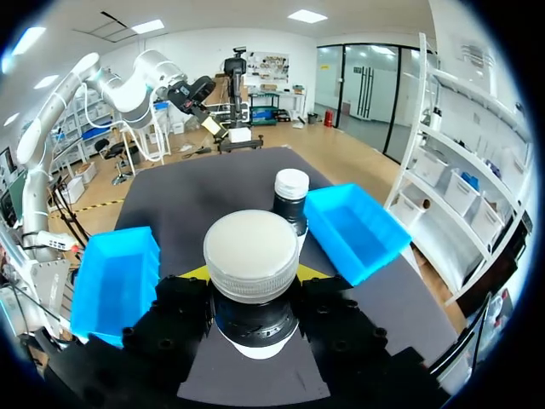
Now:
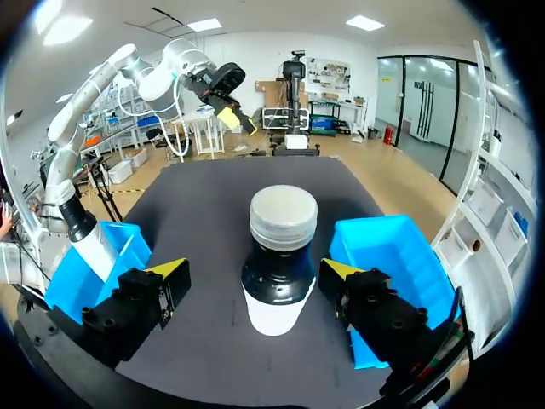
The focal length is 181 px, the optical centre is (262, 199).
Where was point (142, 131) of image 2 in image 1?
[87, 144]
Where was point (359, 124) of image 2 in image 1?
[299, 111]
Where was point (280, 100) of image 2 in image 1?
[222, 97]
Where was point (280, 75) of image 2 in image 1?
[221, 72]
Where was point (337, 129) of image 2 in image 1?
[277, 118]
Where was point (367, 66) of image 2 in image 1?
[306, 56]
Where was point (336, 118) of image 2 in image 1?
[276, 108]
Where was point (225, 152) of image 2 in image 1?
[171, 154]
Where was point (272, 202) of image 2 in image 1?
[288, 180]
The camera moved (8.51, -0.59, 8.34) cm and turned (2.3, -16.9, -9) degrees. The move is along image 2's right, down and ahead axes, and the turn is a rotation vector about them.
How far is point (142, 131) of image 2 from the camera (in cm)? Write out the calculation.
In image 1: (87, 144)
Lens distortion: too large to triangulate
Depth ≈ 350.6 cm
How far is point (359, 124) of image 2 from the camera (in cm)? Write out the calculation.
In image 1: (299, 111)
Lens distortion: too large to triangulate
Depth ≈ 385.5 cm
